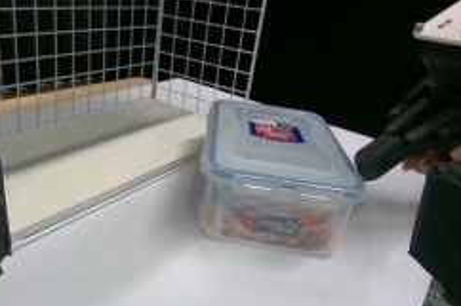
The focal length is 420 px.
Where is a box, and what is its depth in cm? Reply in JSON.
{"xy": [277, 175], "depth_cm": 31.1}
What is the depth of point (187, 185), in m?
0.42
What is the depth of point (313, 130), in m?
0.41
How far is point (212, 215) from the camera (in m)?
0.33
